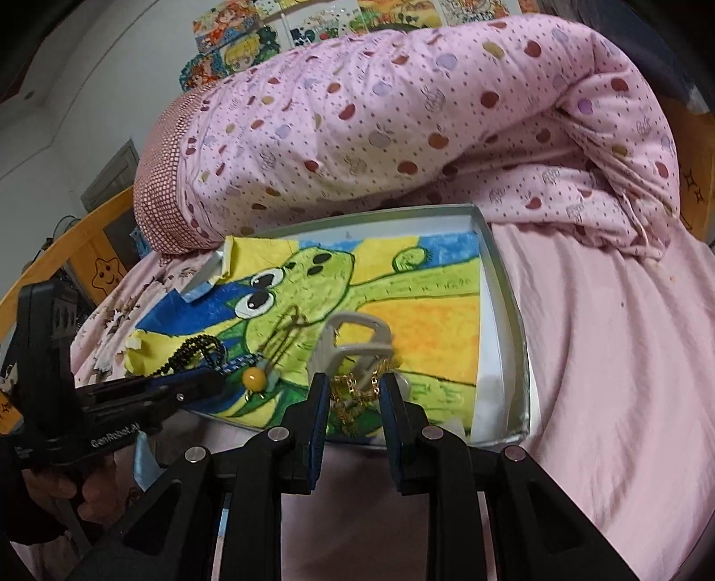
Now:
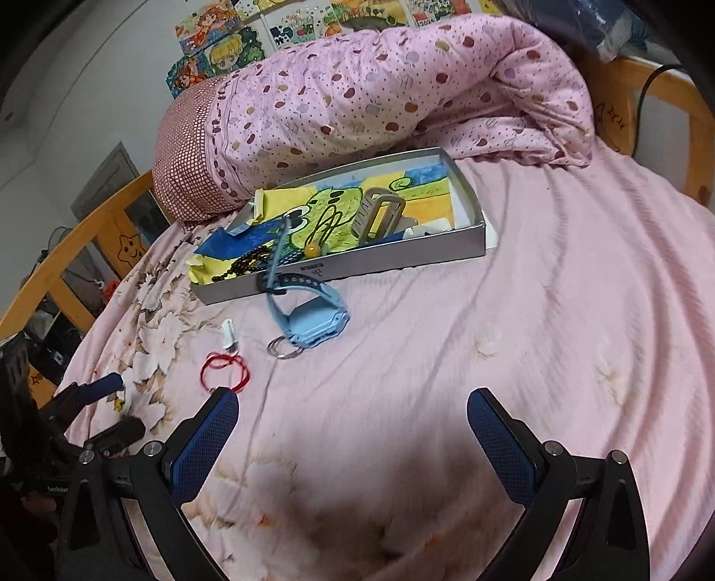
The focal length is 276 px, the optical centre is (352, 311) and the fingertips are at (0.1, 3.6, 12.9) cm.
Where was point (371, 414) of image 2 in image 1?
out of view
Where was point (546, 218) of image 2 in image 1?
[618, 386]
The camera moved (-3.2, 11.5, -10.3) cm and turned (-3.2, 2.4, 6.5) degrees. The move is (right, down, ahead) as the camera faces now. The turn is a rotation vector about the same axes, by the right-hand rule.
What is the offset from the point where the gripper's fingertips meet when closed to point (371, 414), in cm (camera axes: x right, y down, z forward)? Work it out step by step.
Same point in image 1: out of view, so can't triangulate
Depth ≈ 16.5 cm
Right of the camera ≈ 1.2 cm
Down from the camera ≈ 6.5 cm
Offset = (right, down, depth) - fingertips = (1.2, 6.5, 16.5) - (0.1, 3.6, 12.9) = (1.1, 2.9, 3.6) cm
Between the fingers? no
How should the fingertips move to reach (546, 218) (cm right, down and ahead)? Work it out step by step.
Same point in image 1: (618, 386)
Lens distortion: too large to triangulate
Depth ≈ 21.5 cm
Right of the camera ≈ 19.5 cm
Down from the camera ≈ -9.4 cm
Offset = (right, down, depth) - fingertips = (19.5, -9.4, 21.5) - (0.1, 3.6, 12.9) = (19.4, -13.0, 8.6) cm
Between the fingers? no
